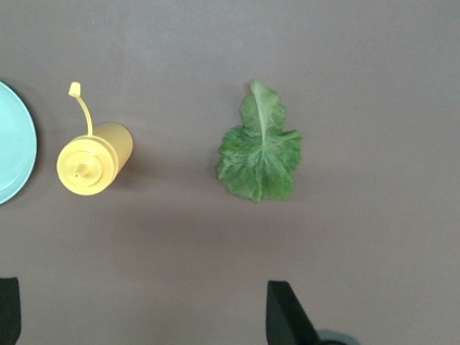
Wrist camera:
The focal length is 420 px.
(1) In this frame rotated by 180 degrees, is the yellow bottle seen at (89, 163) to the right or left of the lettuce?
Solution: Right.
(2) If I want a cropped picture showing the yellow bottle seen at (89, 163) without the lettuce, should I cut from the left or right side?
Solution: Right.
